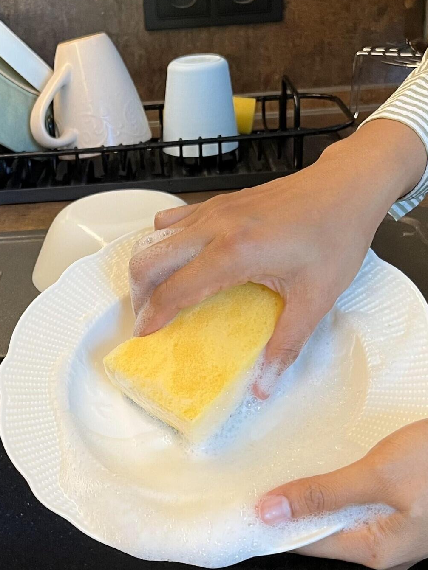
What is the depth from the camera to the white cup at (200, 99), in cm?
104.7
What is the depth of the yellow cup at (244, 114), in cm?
114.6
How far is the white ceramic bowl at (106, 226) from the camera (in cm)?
79.2
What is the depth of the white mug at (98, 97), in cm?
106.7
